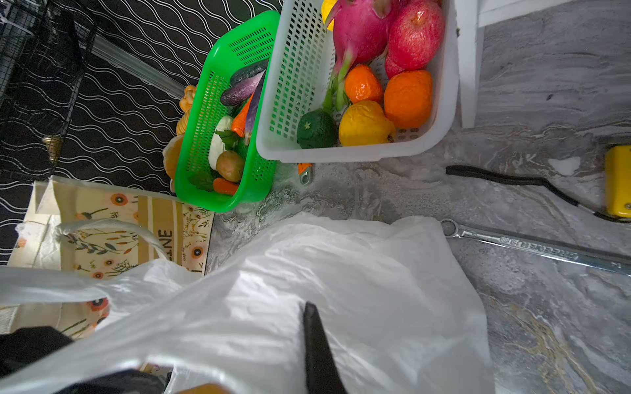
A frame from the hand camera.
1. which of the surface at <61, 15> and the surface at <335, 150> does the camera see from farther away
surface at <61, 15>
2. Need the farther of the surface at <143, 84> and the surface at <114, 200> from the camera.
surface at <143, 84>
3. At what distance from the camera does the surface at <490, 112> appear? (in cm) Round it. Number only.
26
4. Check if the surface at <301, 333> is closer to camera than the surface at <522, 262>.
Yes
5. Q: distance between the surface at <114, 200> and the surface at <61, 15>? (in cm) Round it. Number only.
39
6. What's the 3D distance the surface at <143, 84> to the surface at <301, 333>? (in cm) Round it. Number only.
87
